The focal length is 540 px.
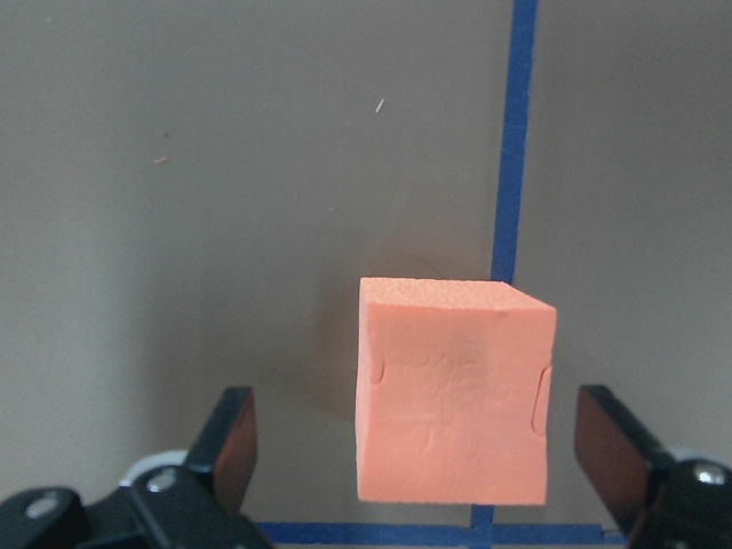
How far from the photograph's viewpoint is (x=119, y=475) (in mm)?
222

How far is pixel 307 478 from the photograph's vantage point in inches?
8.88

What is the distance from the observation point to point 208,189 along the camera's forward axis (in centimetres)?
21.0

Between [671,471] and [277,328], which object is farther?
[277,328]

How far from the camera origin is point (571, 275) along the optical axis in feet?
0.724

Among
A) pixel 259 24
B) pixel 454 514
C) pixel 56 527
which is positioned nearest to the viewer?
pixel 56 527

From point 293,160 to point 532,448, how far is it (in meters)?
0.135

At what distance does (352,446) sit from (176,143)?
142mm

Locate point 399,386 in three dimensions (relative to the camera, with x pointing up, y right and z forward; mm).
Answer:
(-34, 7, 161)

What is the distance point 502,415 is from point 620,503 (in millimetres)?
48

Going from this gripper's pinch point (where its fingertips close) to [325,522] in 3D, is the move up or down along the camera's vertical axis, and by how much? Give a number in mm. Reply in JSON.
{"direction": "down", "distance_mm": 68}

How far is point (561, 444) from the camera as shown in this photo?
9.03 inches

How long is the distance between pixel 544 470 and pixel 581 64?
153 millimetres

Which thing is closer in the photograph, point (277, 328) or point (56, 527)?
point (56, 527)

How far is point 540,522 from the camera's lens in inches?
9.18

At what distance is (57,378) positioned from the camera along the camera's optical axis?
21.6cm

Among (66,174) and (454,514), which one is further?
(454,514)

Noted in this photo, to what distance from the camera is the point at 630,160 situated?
216 mm

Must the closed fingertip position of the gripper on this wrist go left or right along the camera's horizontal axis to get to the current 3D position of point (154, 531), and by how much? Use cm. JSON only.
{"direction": "left", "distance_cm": 4.6}

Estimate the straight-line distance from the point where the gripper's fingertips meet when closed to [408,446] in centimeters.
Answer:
1.5

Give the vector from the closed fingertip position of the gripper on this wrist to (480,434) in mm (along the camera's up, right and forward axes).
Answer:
(-10, 21, 4)

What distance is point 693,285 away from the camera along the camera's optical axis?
22.4 centimetres

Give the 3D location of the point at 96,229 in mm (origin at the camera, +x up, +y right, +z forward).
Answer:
(17, -109, 210)

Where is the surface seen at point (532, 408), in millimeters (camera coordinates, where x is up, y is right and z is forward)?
(-41, 48, 162)

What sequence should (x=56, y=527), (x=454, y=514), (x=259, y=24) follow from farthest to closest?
(x=454, y=514) > (x=259, y=24) > (x=56, y=527)

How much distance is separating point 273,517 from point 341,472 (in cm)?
3.5

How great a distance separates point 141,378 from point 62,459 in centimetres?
4.8
